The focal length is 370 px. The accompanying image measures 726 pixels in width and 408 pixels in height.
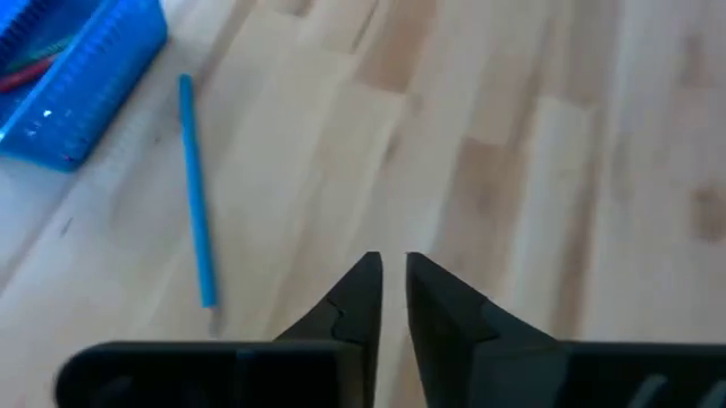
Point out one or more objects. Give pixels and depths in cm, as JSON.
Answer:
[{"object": "blue bin", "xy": [68, 84], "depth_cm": 20.5}, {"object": "long slim blue stick", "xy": [197, 194], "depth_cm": 22.8}]

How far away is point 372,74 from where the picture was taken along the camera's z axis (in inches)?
10.22

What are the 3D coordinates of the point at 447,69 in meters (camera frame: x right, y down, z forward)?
(0.058, -0.098, 0.260)

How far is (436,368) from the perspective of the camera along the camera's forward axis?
0.075 metres

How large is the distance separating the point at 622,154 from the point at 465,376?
237mm

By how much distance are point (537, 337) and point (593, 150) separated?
220 mm

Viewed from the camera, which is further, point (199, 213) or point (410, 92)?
point (410, 92)

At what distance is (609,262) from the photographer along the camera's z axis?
0.693 feet

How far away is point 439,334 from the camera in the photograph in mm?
72

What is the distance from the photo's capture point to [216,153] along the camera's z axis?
0.241 m

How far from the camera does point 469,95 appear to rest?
252mm

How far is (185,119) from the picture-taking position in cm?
24.5

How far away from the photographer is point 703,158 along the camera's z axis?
0.761 feet

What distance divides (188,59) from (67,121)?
0.300 ft

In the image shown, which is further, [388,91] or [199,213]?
[388,91]

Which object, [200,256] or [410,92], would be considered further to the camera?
[410,92]

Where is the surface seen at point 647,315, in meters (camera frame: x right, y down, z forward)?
(0.156, 0.060, 0.201)
